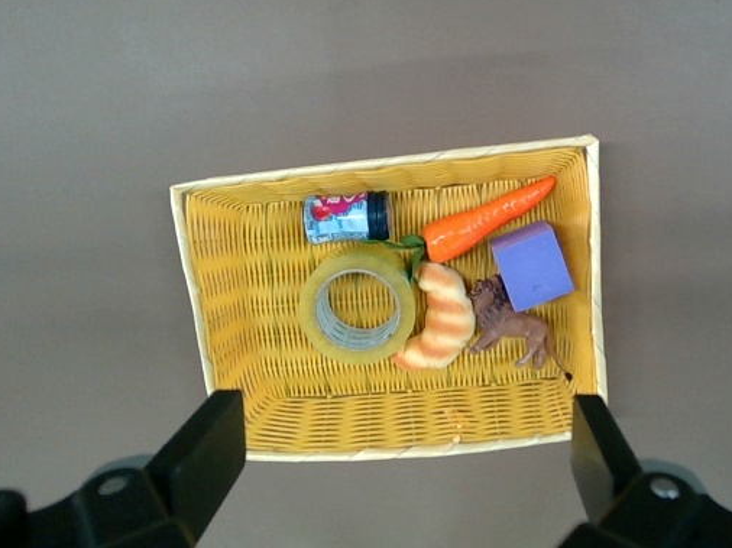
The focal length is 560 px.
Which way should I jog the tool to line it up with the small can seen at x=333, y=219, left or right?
left
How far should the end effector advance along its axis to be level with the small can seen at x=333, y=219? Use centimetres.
36.6
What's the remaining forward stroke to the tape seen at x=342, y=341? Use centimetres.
37.6
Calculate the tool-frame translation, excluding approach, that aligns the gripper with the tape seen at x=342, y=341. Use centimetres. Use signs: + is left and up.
9.2, -12.1
